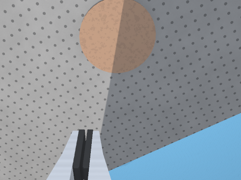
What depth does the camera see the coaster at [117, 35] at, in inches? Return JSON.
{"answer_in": 12.7}
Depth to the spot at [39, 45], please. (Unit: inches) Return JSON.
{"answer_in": 12.8}
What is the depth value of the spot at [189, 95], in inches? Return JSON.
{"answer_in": 14.9}
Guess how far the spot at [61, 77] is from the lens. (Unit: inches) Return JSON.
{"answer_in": 13.8}
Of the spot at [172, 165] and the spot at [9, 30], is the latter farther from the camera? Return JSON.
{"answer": false}
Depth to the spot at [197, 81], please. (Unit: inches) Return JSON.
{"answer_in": 14.5}
